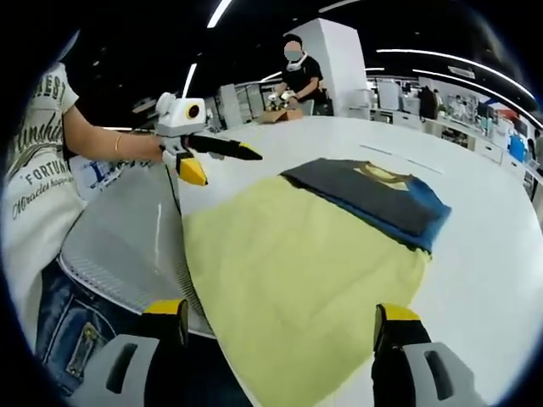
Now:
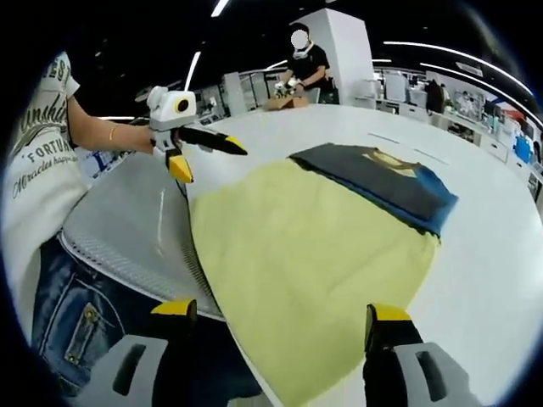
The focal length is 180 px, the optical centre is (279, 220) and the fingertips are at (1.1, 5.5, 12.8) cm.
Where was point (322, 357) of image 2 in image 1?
[311, 373]
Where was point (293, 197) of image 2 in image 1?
[284, 216]
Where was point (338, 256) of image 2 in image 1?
[326, 275]
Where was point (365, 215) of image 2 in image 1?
[354, 232]
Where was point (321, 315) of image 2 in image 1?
[311, 333]
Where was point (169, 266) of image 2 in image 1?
[163, 288]
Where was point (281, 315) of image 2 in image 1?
[270, 334]
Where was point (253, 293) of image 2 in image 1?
[242, 313]
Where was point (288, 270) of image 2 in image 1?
[278, 289]
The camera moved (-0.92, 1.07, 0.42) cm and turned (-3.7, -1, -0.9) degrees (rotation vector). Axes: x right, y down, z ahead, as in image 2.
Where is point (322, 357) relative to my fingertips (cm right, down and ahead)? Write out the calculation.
Match in image 1: (311, 373)
Lens distortion: too large to triangulate
Estimated depth ~ 10.9 cm
Right of the camera ~ 3.4 cm
Down from the camera ~ 10.8 cm
Offset = (right, down, depth) - fingertips = (3.4, 10.8, 10.9) - (1.1, 5.5, 12.8) = (2.3, 5.3, -1.9) cm
Between the fingers? no
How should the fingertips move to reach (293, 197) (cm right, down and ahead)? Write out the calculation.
Match in image 1: (284, 216)
Lens distortion: small
With the camera's turn undone = (284, 216) rotated by (3.7, 1, 0.9) degrees = (287, 204)
Disparity in y = 204 - 197 = 7 px, too small to triangulate
Estimated depth ~ 27.7 cm
Right of the camera ~ 2.3 cm
Down from the camera ~ -3.6 cm
Offset = (right, down, depth) - fingertips = (2.3, -3.6, 27.7) - (1.1, 5.5, 12.8) = (1.2, -9.1, 14.9) cm
Between the fingers? no
